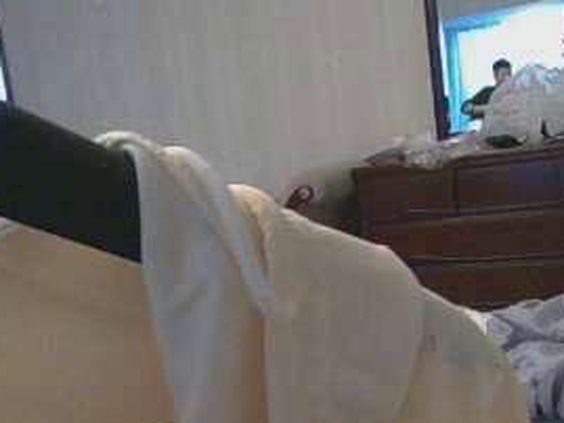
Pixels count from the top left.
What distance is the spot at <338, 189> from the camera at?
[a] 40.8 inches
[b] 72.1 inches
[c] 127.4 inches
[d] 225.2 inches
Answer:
c
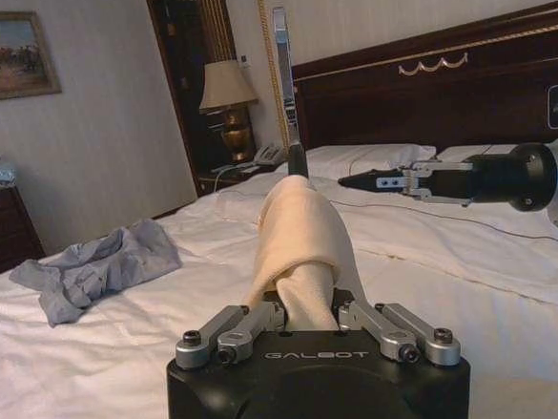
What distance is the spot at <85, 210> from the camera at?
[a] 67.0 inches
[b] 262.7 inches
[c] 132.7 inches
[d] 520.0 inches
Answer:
c
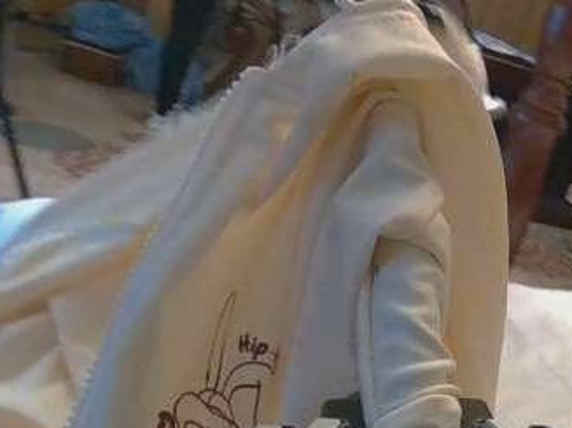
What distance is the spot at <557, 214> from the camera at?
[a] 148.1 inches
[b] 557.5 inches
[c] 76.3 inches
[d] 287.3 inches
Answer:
a
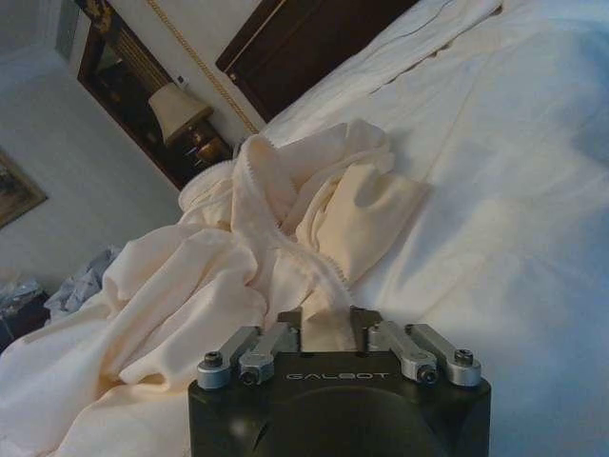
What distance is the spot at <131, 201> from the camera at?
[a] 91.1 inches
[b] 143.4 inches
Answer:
b
